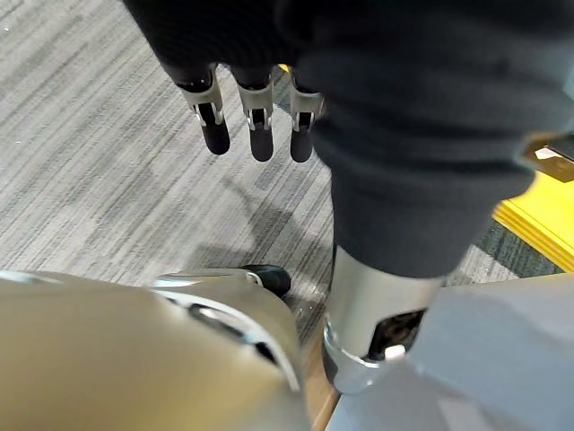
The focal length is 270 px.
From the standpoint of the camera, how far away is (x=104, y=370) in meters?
0.11

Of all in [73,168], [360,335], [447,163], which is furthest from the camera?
[73,168]

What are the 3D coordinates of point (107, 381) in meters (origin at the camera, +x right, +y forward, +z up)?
(-0.075, 0.108, -0.063)

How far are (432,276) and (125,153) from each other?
0.67m

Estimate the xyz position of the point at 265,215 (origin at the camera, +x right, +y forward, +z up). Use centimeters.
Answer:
(-6.4, 57.9, 1.8)

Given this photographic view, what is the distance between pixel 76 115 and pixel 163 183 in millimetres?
244

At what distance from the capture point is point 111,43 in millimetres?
634

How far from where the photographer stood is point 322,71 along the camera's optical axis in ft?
0.19

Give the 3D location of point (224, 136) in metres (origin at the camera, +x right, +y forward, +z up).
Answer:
(-0.049, 0.190, 0.061)

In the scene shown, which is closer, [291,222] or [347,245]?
[347,245]

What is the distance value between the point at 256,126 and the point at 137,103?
1.893 feet

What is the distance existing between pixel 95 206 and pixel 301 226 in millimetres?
421

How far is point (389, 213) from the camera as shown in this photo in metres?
0.06

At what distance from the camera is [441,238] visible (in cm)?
6.0

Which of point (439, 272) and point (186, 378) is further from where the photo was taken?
point (186, 378)

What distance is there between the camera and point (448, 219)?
0.06 m

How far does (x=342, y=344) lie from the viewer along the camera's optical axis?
0.09 metres

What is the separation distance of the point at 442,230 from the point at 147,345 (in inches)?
5.63

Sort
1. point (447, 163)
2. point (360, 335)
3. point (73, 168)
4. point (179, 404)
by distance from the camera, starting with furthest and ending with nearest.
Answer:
point (73, 168) > point (179, 404) > point (360, 335) > point (447, 163)

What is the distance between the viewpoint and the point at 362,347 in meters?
0.08

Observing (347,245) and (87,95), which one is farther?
(87,95)

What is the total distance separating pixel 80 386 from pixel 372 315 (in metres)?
0.11

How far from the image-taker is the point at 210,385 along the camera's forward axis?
127 millimetres
